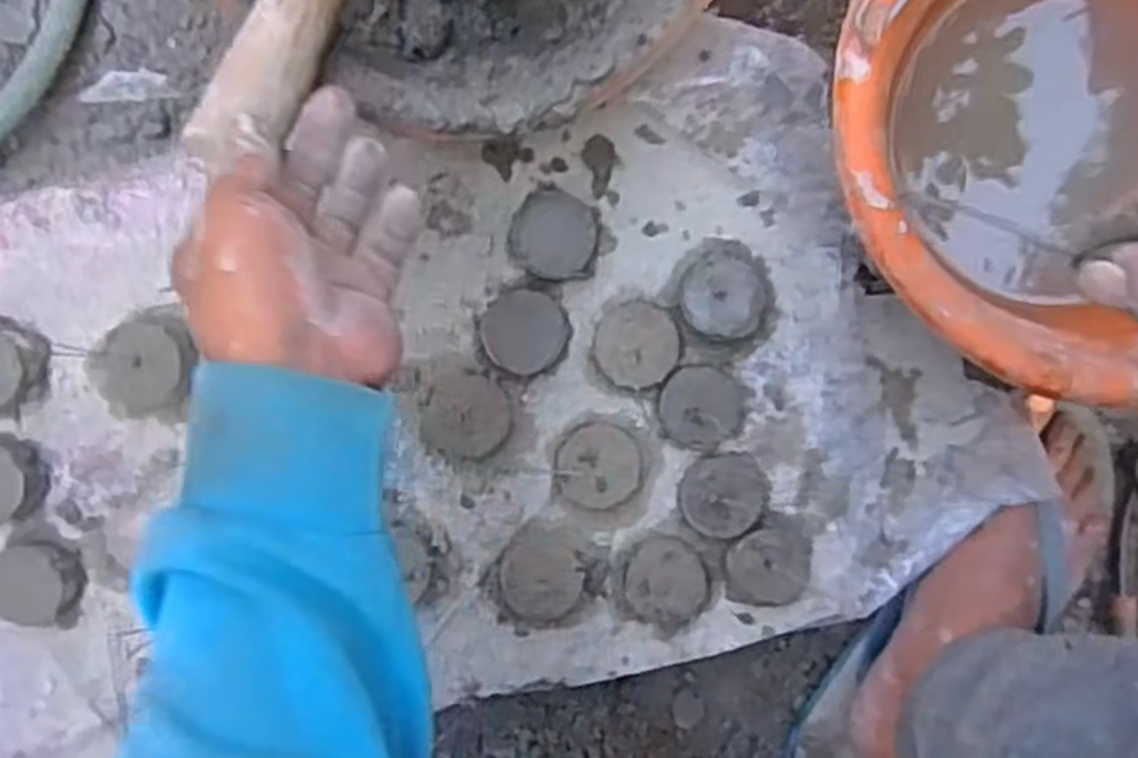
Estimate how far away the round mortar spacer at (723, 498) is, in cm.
56.0
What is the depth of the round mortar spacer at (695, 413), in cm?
55.4
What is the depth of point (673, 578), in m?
0.56
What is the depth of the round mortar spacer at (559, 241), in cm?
54.3
